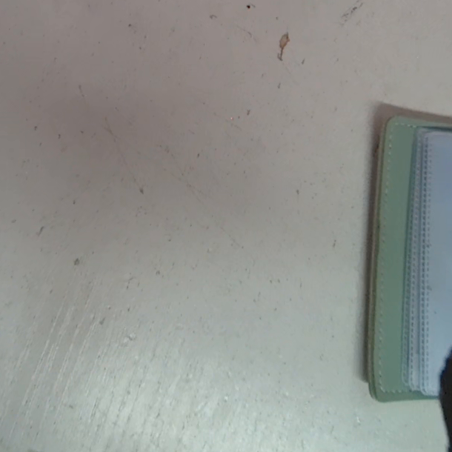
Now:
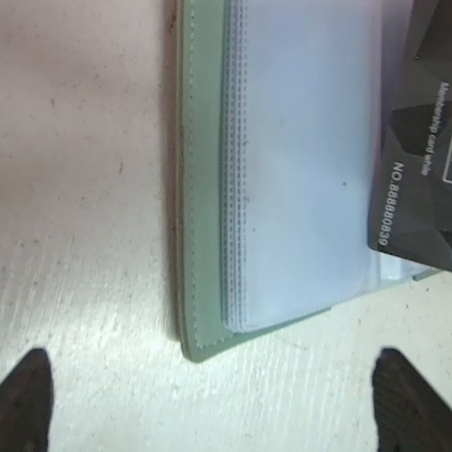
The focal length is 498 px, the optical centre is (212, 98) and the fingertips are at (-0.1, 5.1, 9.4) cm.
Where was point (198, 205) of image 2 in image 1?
[387, 281]
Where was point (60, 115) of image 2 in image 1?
[301, 201]
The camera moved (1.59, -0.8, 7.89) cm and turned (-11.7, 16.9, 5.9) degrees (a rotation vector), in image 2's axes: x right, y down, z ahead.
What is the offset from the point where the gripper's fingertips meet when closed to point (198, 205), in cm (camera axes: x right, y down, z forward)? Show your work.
In image 1: (387, 281)
Lens distortion: small, but non-square pixels can throw off triangulation
Depth ≈ 14.7 cm
Right of the camera ≈ -0.4 cm
Down from the camera ≈ 2.9 cm
From the fingertips = (right, down, depth) - fingertips = (-0.4, 2.9, 14.7) - (-0.1, 5.1, 9.4) = (-0.3, -2.2, 5.3) cm
Would the fingertips close on that exact spot? no
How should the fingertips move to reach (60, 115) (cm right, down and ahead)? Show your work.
In image 1: (301, 201)
Lens distortion: small
Without the rotation = (301, 201) rotated by (11.7, -16.9, -5.9) degrees = (157, 95)
Disparity in x = 157 - 60 = 97 px
Pixels from centre = 157 - 212 = -55 px
Depth = (focal length * move right - pixels from centre * move ahead) / disparity = (498 * 1.59 - (-55) * 7.89) / 97 = (791.82 - (-433.95)) / 97 = 1225.77 / 97 = 12.6 cm
Right of the camera = (x - centre x) * depth / focal length = (60 - 212) * 12.6 / 498 = -3.8 cm
Down from the camera = (y - centre y) * depth / focal length = (115 - 98) * 12.6 / 498 = 0.4 cm
From the fingertips = (right, down, depth) - fingertips = (-3.8, 0.4, 12.6) - (-0.1, 5.1, 9.4) = (-3.7, -4.7, 3.2) cm
Would the fingertips close on that exact spot? no
